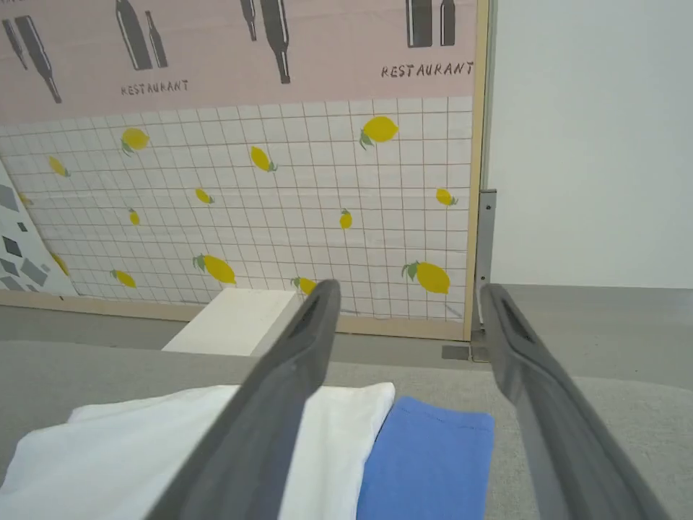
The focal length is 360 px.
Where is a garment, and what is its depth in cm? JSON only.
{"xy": [425, 475], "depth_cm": 30.2}
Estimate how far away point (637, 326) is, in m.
0.96
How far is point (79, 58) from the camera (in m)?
0.74
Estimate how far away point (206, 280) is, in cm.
100.4
